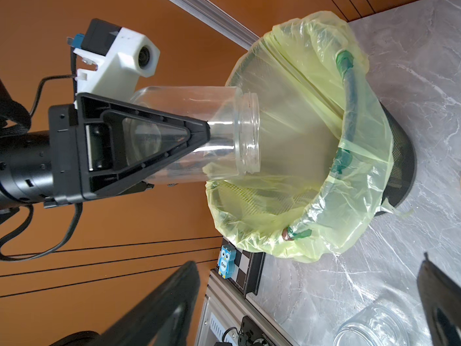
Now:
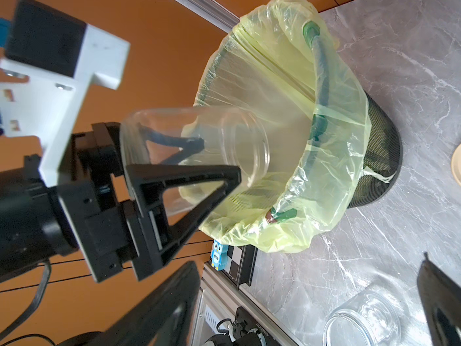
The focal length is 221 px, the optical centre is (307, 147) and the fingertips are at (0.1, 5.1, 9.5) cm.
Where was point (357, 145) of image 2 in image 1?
[377, 180]
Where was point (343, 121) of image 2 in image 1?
[367, 157]
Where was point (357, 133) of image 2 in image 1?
[378, 168]
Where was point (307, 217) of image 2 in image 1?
[321, 237]
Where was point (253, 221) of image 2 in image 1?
[269, 235]
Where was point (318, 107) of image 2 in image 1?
[345, 142]
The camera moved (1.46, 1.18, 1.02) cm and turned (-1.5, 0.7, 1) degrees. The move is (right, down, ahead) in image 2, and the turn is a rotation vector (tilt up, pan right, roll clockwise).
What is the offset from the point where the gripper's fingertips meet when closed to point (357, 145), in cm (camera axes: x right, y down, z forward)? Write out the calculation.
In image 1: (377, 180)
Lens distortion: small, but non-square pixels can throw off triangulation
Depth by eye ≈ 17.2 cm
Right of the camera = (x - centre x) · depth / focal length = (357 - 307) · 17.2 / 221 = 3.9 cm
Down from the camera = (y - centre y) · depth / focal length = (145 - 147) · 17.2 / 221 = -0.2 cm
Offset = (right, down, depth) - fingertips = (3.9, -0.2, 17.2) - (0.1, 5.1, 9.5) = (3.8, -5.3, 7.7) cm
Is that point where the fingertips would close? no
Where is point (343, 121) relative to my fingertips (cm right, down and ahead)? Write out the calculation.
In image 1: (367, 157)
Lens distortion: small, but non-square pixels can throw off triangulation
Depth by eye ≈ 16.4 cm
Right of the camera = (x - centre x) · depth / focal length = (343 - 307) · 16.4 / 221 = 2.7 cm
Down from the camera = (y - centre y) · depth / focal length = (121 - 147) · 16.4 / 221 = -1.9 cm
Offset = (right, down, depth) - fingertips = (2.7, -1.9, 16.4) - (0.1, 5.1, 9.5) = (2.6, -7.0, 6.9) cm
Is that point where the fingertips would close? no
